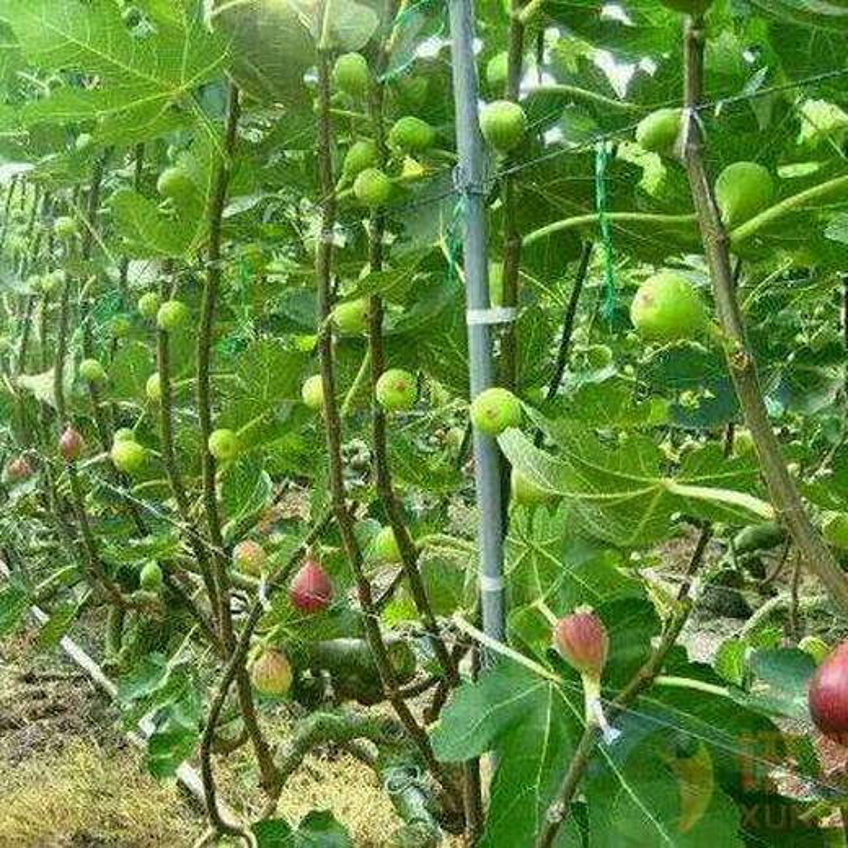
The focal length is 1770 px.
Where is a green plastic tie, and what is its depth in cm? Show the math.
Pixel: (605, 230)
Opposite edges: (599, 142), (610, 320)
Size in the image = √((610 - 599)² + (320 - 142)²) = 178 px
Physical size ≈ 13.6 cm
Distance from the camera = focal length · physical size / size in the image = 1770 · 13.6 / 178 = 135.2 cm
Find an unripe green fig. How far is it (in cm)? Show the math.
Pixel: (669, 309)
Opposite edges: (636, 295), (706, 325)
Size in the image = √((706 - 636)² + (325 - 295)²) = 76 px
Physical size ≈ 4.9 cm
Distance from the camera = focal length · physical size / size in the image = 1770 · 4.9 / 76 = 114.1 cm
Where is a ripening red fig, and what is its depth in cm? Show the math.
Pixel: (583, 641)
Opposite edges: (571, 613), (597, 679)
Size in the image = √((597 - 571)² + (679 - 613)²) = 71 px
Physical size ≈ 5.0 cm
Distance from the camera = focal length · physical size / size in the image = 1770 · 5.0 / 71 = 124.6 cm
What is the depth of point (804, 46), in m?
1.419
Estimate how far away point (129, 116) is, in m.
1.595
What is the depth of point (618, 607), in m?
1.345
